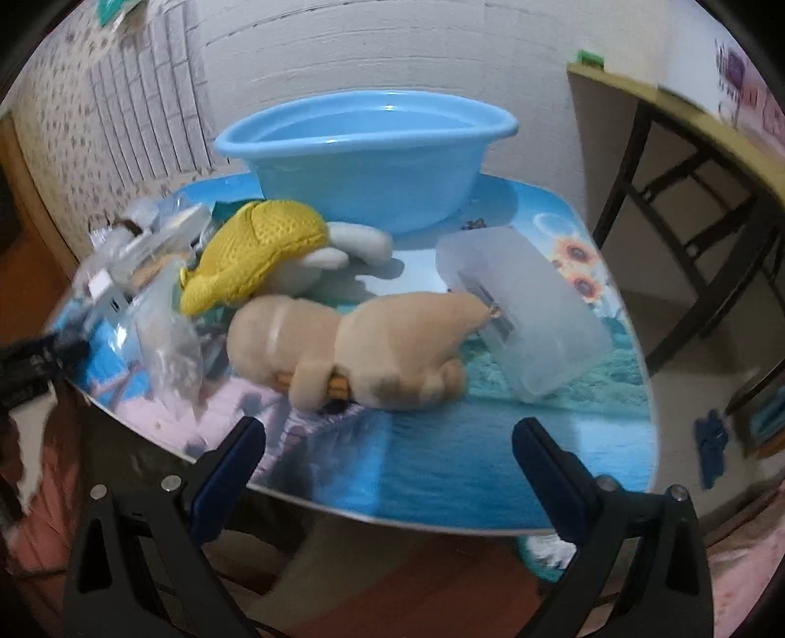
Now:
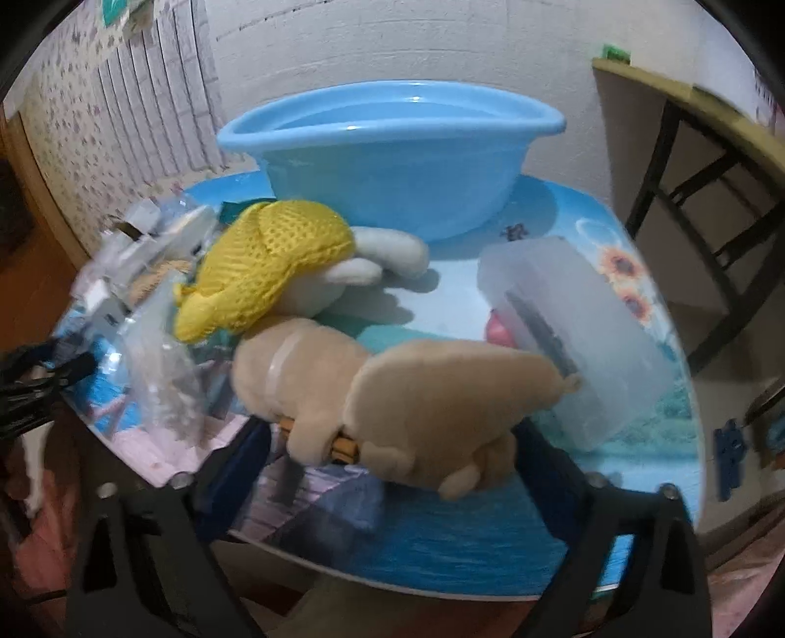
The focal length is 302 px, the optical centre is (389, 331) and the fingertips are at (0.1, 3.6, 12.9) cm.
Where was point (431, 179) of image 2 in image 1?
[395, 182]
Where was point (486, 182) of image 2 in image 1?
[449, 182]
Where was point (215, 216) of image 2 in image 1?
[210, 214]
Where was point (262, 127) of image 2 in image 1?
[253, 135]
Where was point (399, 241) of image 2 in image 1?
[366, 233]
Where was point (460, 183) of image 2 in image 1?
[421, 184]
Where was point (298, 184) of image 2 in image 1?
[284, 187]
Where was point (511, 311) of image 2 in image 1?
[461, 287]
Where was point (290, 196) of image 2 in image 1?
[277, 197]
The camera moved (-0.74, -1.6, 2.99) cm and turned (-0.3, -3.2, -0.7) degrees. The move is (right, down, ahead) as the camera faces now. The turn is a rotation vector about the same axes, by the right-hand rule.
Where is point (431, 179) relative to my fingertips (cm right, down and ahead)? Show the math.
Match in image 1: (395, 182)
Lens distortion: too large to triangulate
Estimated depth: about 14.2 cm
Right of the camera: about 2.1 cm
Down from the camera: about -7.9 cm
From the fingertips = (right, down, depth) - fingertips = (2.1, -7.9, 14.2) - (0.1, 3.6, 12.9) = (2.0, -11.5, 1.3) cm
If I closed now, would that point be between the fingertips? no
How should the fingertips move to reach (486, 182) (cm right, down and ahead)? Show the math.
Match in image 1: (449, 182)
Lens distortion: too large to triangulate
Estimated depth: about 15.5 cm
Right of the camera: about 5.7 cm
Down from the camera: about -8.7 cm
From the fingertips = (right, down, depth) - fingertips = (5.7, -8.7, 15.5) - (0.1, 3.6, 12.9) = (5.6, -12.3, 2.6) cm
If I closed now, would that point be between the fingertips? no
